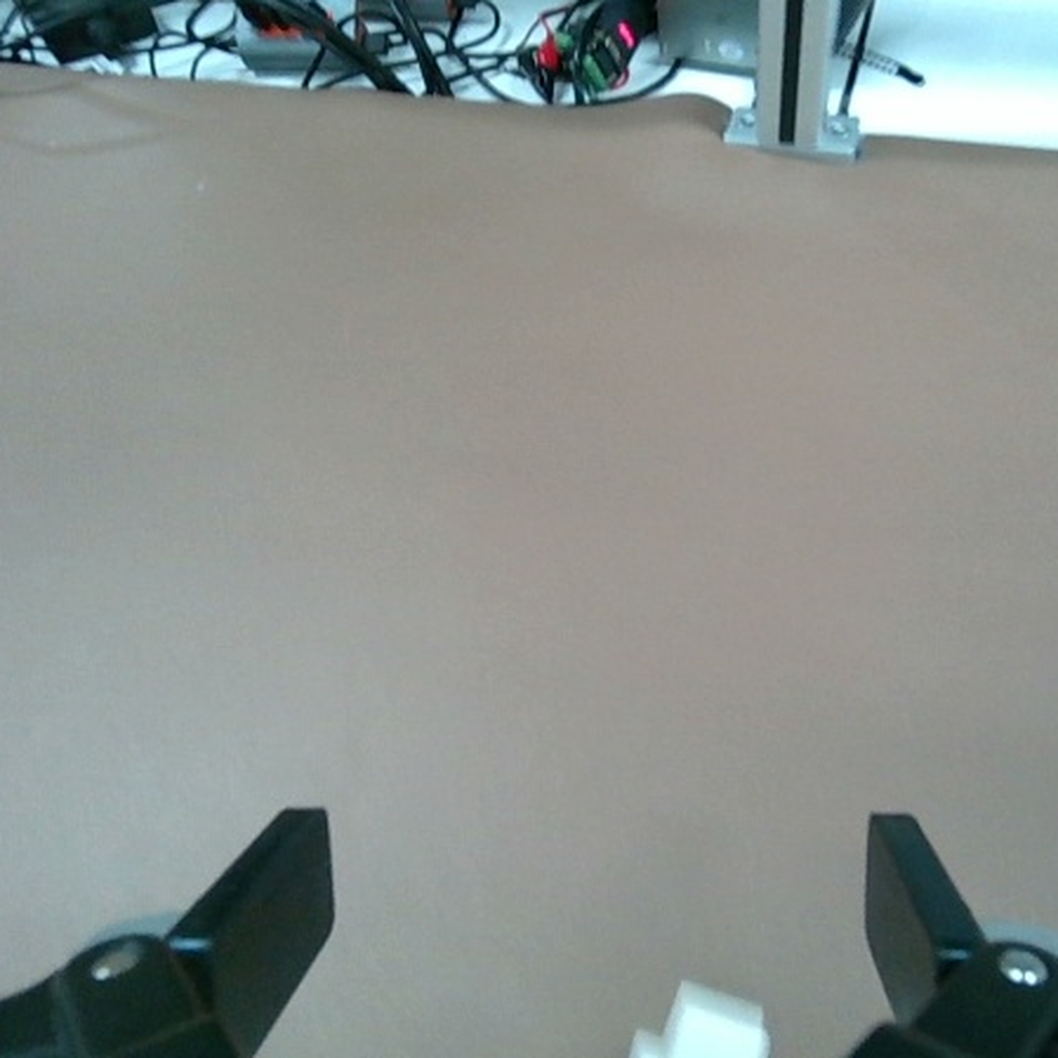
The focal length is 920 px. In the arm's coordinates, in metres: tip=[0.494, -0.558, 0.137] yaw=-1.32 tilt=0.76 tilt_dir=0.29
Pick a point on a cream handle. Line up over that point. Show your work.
Cream handle: at (693, 1037)
Where the gripper would land: (647, 1018)
Offset right in the image ≈ 0.014 m
Offset up in the image ≈ -0.009 m
Image right, in the arm's axes = (cos(yaw), sin(yaw)) = (cos(-1.32), sin(-1.32)) = (0.248, -0.969)
Image up, in the arm's axes = (-sin(yaw), cos(yaw)) = (0.969, 0.248)
Move = offset right · image right + offset up · image up = 0.014 · (0.248, -0.969) + (-0.009) · (0.969, 0.248) = (-0.005, -0.016) m
Goal = tip + move = (0.494, -0.558) + (-0.005, -0.016) = (0.489, -0.574) m
Length of the move = √((-0.005)² + (-0.016)²) = 0.017 m
Lined up already (within 0.02 m)? 0.017 < 0.02, so yes
